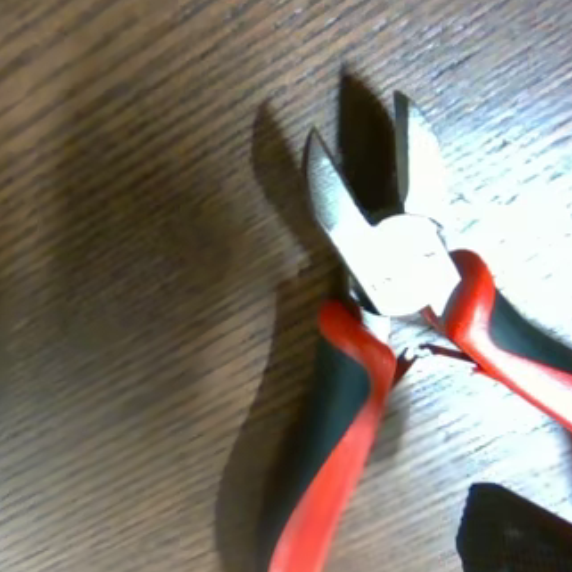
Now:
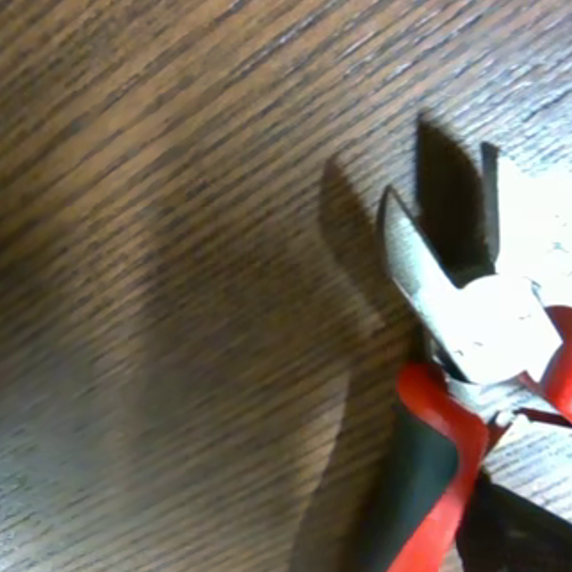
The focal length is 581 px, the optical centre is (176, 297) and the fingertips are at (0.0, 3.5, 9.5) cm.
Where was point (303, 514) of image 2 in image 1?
[231, 448]
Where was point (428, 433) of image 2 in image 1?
[344, 362]
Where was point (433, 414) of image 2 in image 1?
[349, 343]
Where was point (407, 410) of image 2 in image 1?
[326, 342]
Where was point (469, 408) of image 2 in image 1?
[380, 339]
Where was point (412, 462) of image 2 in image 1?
[329, 391]
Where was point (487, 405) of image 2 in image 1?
[397, 344]
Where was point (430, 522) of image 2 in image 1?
[343, 446]
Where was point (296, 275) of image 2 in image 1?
[230, 214]
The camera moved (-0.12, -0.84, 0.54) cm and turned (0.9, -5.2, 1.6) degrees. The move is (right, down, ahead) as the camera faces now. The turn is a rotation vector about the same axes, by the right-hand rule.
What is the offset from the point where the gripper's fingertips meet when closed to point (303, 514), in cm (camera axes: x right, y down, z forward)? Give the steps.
In image 1: (231, 448)
Lens distortion: small
With the camera's turn undone = (231, 448) rotated by (-0.9, 5.2, -1.6) degrees = (290, 457)
Parallax in y = 457 - 514 = -57 px
Pixels from centre = 457 - 297 = 160 px
Depth = (focal length * move down - pixels from centre * move ahead) / parallax = (581 * (-0.84) - 160 * 0.54) / (-57) = (-488.04 - 86.4) / (-57) = -574.44 / (-57) = 10.1 cm
Right of the camera = (x - centre x) * depth / focal length = (303 - 176) * 10.1 / 581 = 2.2 cm
Down from the camera = (y - centre y) * depth / focal length = (514 - 297) * 10.1 / 581 = 3.8 cm
Offset = (right, down, depth) - fingertips = (2.2, 3.8, 10.1) - (0.0, 3.5, 9.5) = (2.2, 0.3, 0.6) cm
Between the fingers? maybe
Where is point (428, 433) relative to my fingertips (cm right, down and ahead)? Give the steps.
In image 1: (344, 362)
Lens distortion: small
With the camera's turn undone = (344, 362) rotated by (-0.9, 5.2, -1.6) degrees = (405, 368)
Parallax in y = 368 - 433 = -65 px
Pixels from centre = 368 - 297 = 71 px
Depth = (focal length * move down - pixels from centre * move ahead) / parallax = (581 * (-0.84) - 71 * 0.54) / (-65) = (-488.04 - 38.34) / (-65) = -526.38 / (-65) = 8.1 cm
Right of the camera = (x - centre x) * depth / focal length = (428 - 176) * 8.1 / 581 = 3.5 cm
Down from the camera = (y - centre y) * depth / focal length = (433 - 297) * 8.1 / 581 = 1.9 cm
Offset = (right, down, depth) - fingertips = (3.5, 1.9, 8.1) - (0.0, 3.5, 9.5) = (3.5, -1.6, -1.4) cm
Between the fingers? no
